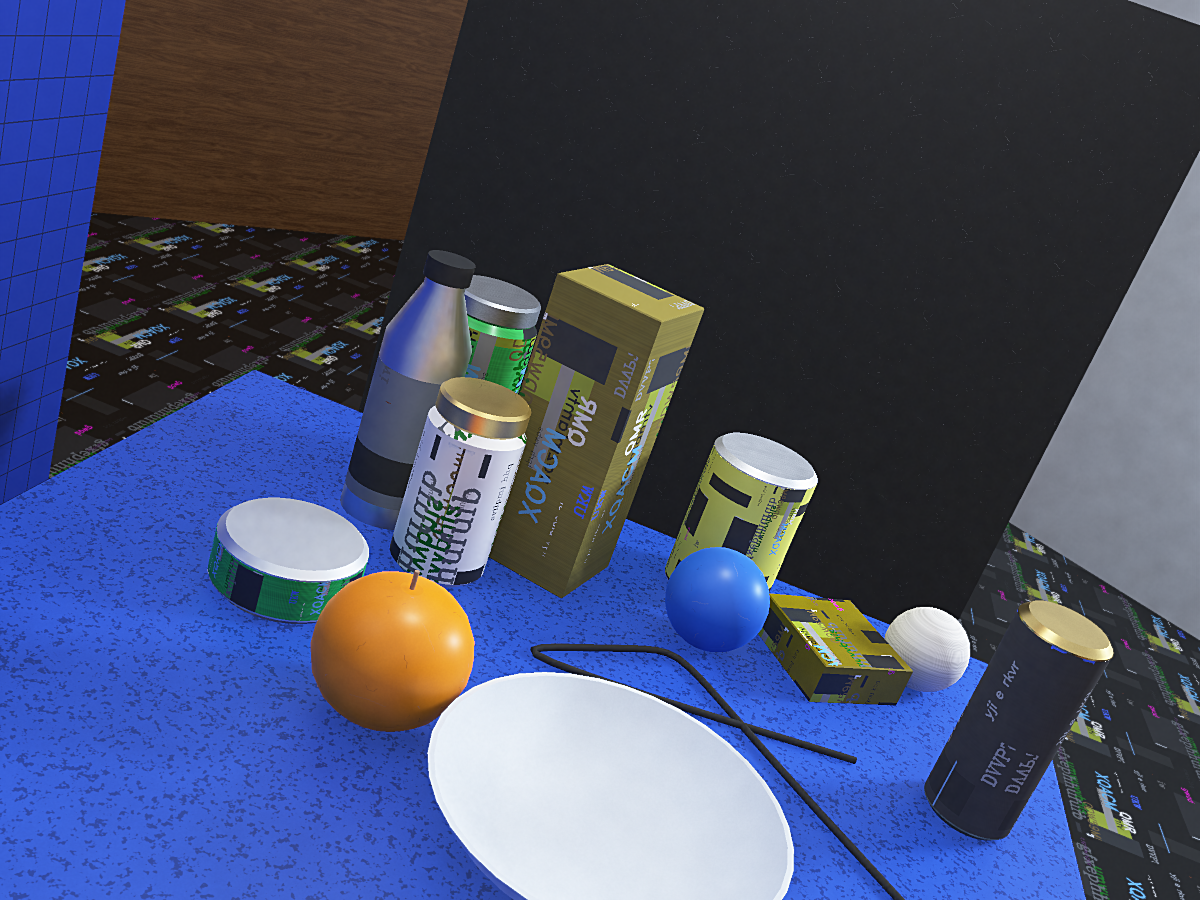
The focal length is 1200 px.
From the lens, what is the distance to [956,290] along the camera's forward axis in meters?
1.114

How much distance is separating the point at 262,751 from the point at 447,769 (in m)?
0.088

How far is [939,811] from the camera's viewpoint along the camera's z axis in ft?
2.240

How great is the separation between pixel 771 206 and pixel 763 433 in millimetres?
224

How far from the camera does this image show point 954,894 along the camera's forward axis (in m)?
0.629

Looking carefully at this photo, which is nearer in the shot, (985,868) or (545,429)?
(985,868)

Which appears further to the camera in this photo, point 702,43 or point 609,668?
point 702,43

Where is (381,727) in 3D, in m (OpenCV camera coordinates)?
(-0.105, 0.133, 0.577)

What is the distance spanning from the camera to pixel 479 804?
0.561 m

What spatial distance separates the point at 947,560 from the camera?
1.199m

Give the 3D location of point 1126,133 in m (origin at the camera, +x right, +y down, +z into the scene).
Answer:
(0.457, -0.275, 1.041)

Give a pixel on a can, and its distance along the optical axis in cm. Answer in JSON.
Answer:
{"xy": [284, 558], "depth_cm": 64.7}

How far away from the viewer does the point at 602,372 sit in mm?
724

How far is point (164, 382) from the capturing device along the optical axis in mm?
3027

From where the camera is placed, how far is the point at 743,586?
2.426 ft

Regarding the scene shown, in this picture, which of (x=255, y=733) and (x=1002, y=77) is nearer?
(x=255, y=733)

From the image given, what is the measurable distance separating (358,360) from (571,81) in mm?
2538

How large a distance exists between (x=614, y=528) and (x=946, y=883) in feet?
0.986

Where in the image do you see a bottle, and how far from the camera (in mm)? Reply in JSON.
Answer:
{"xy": [408, 388], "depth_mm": 742}
